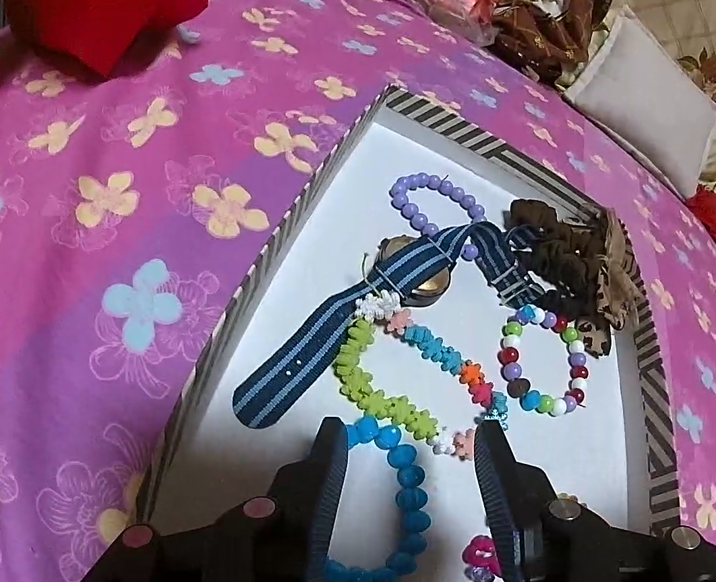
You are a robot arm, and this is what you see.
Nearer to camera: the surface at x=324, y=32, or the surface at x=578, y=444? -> Closer: the surface at x=578, y=444
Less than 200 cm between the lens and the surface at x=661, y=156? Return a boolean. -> true
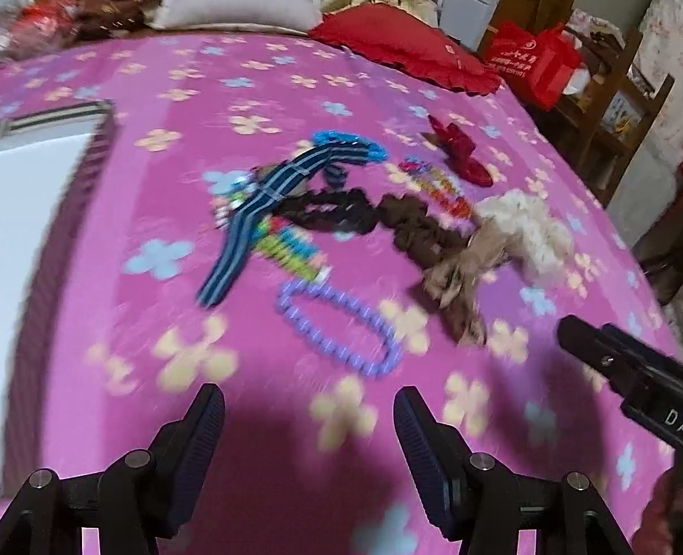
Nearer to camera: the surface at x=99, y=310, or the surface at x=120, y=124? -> Closer: the surface at x=99, y=310
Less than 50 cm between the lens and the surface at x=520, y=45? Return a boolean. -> false
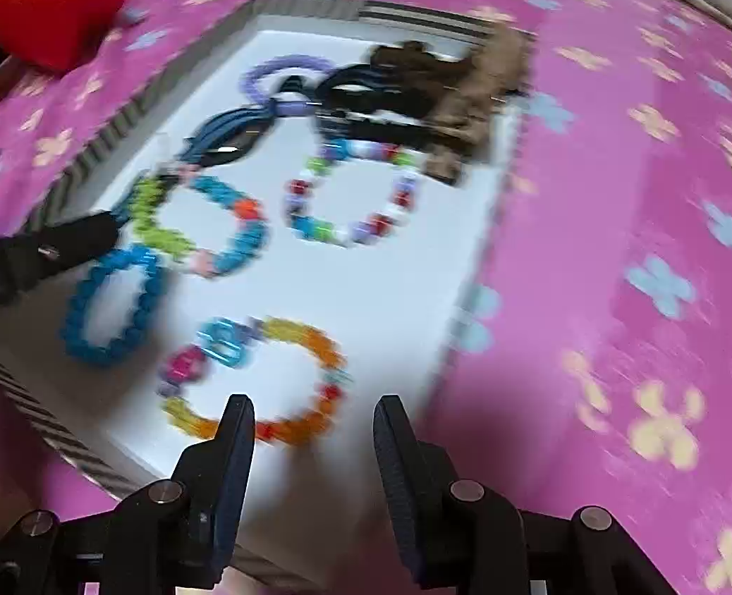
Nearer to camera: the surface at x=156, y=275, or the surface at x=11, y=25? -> Closer: the surface at x=156, y=275
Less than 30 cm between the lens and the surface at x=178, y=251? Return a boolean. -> true
